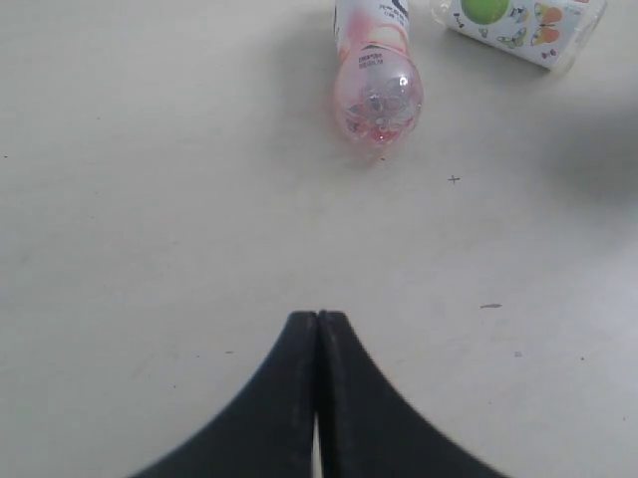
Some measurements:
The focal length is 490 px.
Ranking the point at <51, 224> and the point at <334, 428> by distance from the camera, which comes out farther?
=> the point at <51, 224>
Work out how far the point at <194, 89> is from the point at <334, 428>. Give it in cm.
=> around 38 centimetres
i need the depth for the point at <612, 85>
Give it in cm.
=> around 46 centimetres
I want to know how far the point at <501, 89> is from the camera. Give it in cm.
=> around 44 centimetres
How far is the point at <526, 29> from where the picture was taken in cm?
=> around 44 centimetres
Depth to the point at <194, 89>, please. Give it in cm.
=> around 41 centimetres
